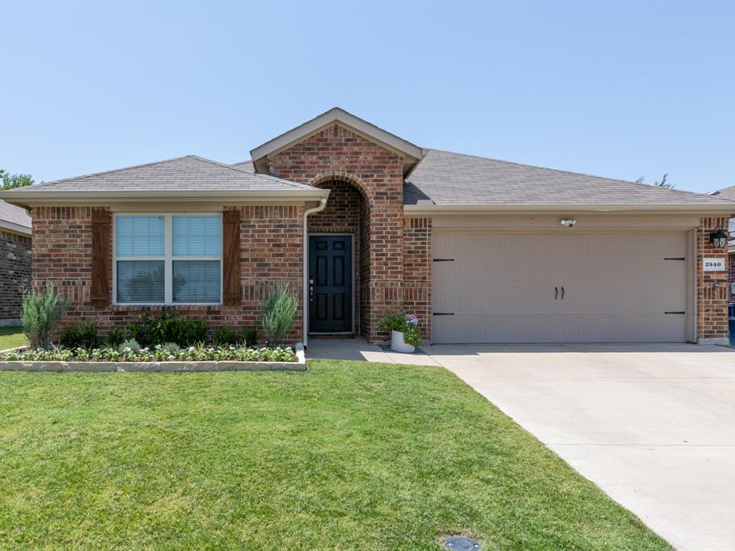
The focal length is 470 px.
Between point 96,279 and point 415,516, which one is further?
point 96,279

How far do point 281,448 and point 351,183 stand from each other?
656 centimetres

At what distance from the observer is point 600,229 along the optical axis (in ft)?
30.9

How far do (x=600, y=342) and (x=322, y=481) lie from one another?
26.6ft

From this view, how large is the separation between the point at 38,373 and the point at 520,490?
5.68 metres

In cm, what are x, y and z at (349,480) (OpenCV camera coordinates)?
(-12, 135, 311)

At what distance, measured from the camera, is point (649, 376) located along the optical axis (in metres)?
6.50

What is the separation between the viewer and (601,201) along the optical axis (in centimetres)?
933

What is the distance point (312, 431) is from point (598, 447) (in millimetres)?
2374

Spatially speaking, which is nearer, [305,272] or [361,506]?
[361,506]

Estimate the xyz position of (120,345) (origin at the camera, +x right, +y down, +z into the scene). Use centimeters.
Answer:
(-368, 104, 706)

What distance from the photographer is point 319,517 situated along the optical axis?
2696mm

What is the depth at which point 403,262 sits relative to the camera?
905 centimetres

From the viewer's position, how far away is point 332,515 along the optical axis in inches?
107

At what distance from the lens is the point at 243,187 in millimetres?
7719

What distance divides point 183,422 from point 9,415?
162cm

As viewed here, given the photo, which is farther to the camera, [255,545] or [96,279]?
[96,279]

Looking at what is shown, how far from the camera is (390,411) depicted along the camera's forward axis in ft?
14.7

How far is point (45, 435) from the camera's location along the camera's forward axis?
3.76 meters

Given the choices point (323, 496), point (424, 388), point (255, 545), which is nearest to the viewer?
point (255, 545)

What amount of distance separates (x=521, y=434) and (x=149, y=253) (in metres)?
6.54

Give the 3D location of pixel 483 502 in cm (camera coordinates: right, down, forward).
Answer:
(70, 138, 286)

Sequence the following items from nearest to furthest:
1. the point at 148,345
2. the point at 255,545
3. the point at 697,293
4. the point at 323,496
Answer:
the point at 255,545 → the point at 323,496 → the point at 148,345 → the point at 697,293
